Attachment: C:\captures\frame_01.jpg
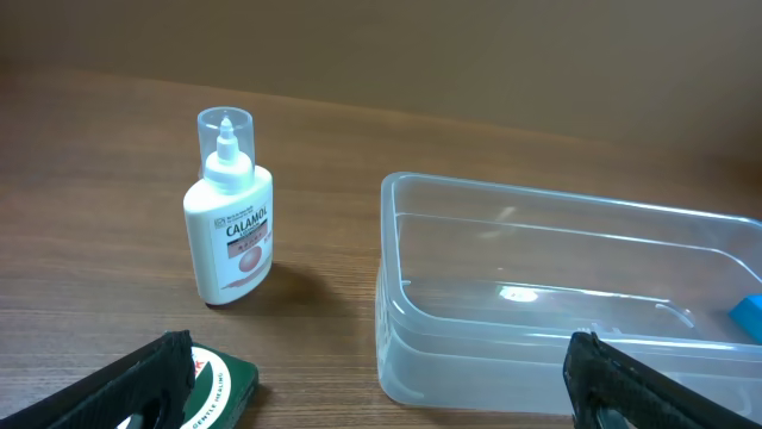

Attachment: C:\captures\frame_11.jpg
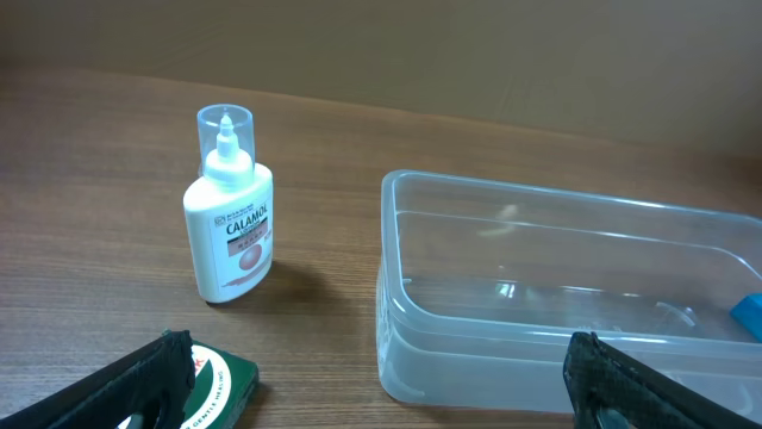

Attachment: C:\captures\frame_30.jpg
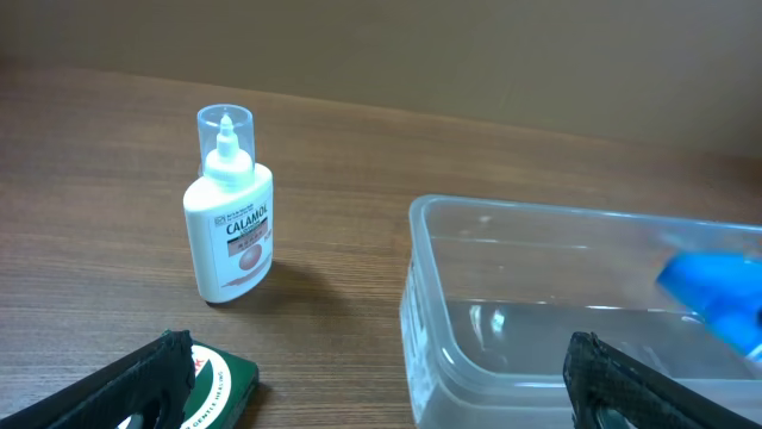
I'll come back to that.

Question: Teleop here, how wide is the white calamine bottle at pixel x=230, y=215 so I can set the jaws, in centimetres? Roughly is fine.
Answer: Approximately 6 cm

